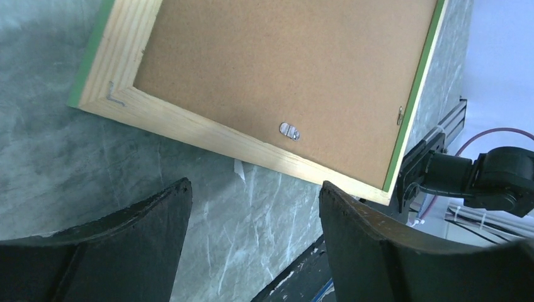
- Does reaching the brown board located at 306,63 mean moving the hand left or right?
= right
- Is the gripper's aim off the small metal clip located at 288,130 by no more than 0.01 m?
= no
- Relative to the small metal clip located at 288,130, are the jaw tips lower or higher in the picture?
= lower
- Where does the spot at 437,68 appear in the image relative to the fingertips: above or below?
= above
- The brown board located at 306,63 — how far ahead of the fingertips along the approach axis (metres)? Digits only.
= 0.087
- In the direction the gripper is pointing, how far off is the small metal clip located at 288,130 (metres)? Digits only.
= 0.049
